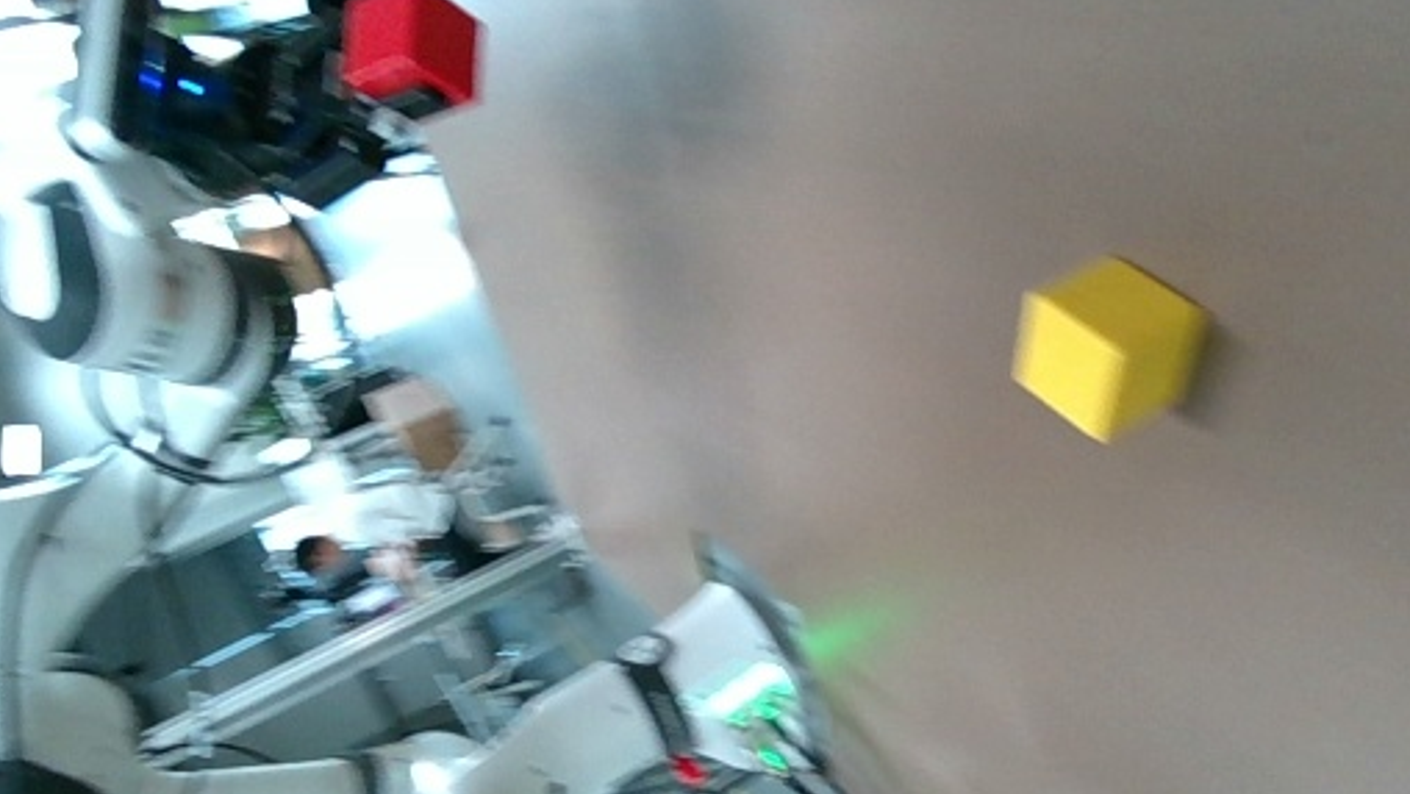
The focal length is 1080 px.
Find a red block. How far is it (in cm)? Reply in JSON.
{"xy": [409, 34], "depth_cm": 54.5}
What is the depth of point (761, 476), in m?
0.908
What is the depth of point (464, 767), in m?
0.931
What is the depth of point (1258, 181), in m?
0.387
